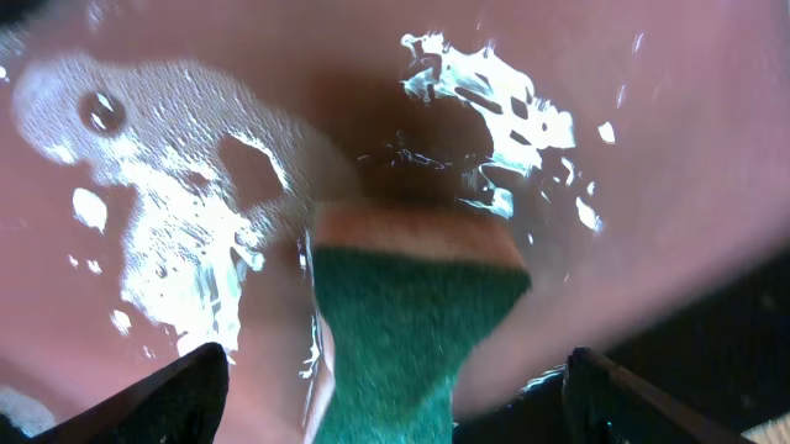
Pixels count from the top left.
What does the arm have to do, in the gripper's frame, to bring its fingertips to the sponge seen at (412,307), in mm? No need to be exact. Write numbers in words. Right four millimetres; up sixteen millimetres; forward two millimetres.
